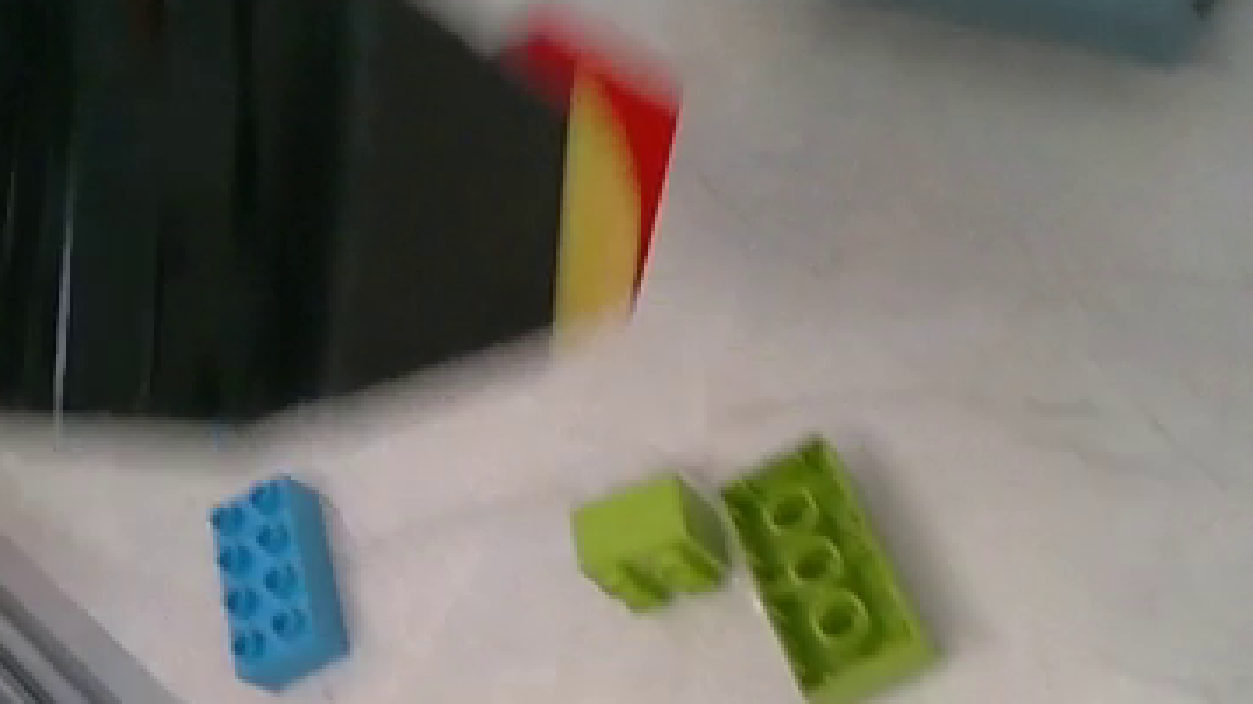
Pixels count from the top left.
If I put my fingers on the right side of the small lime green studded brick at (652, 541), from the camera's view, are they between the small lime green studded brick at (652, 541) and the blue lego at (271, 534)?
no
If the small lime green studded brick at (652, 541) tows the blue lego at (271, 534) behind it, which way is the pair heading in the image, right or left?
right
